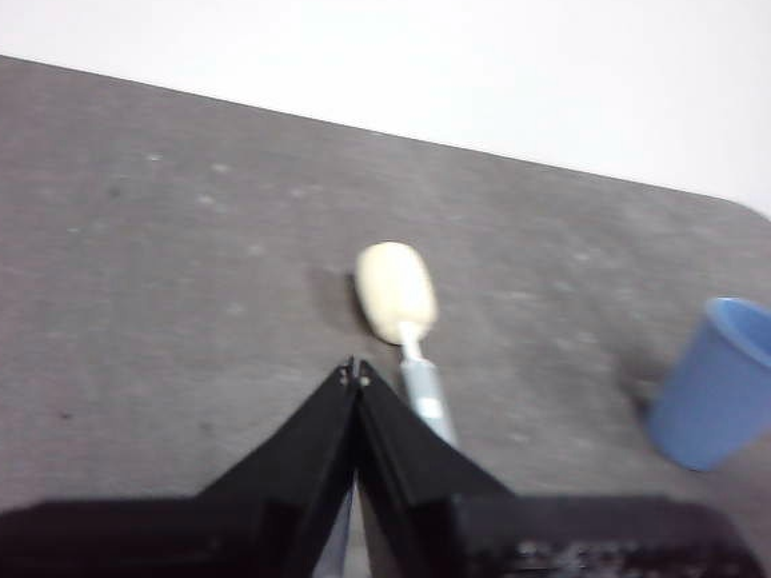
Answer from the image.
lateral correction for the cup: right
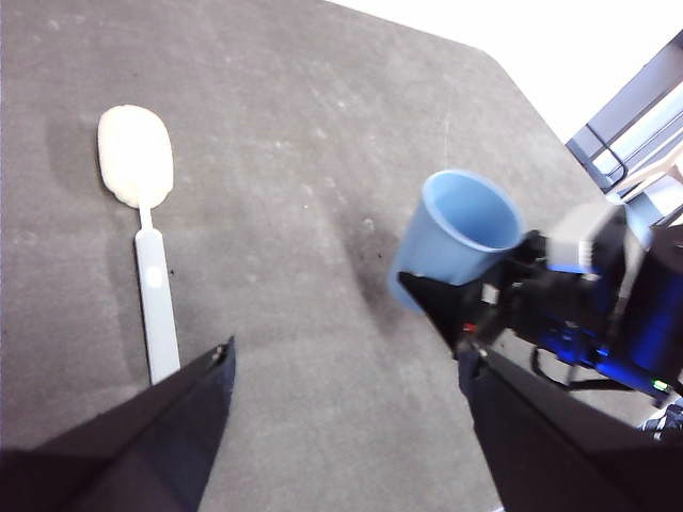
lateral correction for the cup: right
